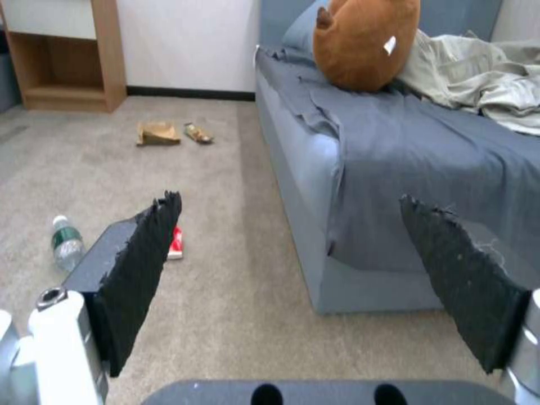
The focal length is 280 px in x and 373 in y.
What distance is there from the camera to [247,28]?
69.10 inches

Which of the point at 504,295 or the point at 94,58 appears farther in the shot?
the point at 94,58

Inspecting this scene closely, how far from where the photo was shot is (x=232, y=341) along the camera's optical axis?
1.823 feet

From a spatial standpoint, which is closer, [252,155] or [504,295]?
[504,295]

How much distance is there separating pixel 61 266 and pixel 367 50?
0.821m

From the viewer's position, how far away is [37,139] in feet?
3.785

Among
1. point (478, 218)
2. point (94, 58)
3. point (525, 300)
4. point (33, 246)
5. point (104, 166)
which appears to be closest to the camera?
point (525, 300)

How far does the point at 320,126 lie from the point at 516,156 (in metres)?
0.350

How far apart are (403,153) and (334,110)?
15.5cm

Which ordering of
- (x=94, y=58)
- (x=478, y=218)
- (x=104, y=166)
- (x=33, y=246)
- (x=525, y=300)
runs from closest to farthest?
(x=525, y=300) → (x=478, y=218) → (x=33, y=246) → (x=104, y=166) → (x=94, y=58)

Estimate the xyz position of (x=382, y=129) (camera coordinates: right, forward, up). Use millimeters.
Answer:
(201, 492, 100)

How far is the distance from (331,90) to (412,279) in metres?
0.396

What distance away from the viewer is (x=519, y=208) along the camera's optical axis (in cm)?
48.9

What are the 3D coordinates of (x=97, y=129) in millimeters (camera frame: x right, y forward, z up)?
(-826, 1302, 267)

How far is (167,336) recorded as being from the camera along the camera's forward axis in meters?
0.547

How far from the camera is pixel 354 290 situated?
599 millimetres

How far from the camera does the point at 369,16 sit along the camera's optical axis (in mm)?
662

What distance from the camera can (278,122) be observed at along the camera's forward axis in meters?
0.786

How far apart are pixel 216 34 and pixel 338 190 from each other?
1.585 m

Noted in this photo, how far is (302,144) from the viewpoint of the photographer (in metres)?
0.542

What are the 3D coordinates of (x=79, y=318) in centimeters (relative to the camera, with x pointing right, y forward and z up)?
(-4.3, 6.2, -2.0)

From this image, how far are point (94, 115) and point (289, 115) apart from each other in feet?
4.193

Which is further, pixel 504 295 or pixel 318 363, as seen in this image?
pixel 318 363
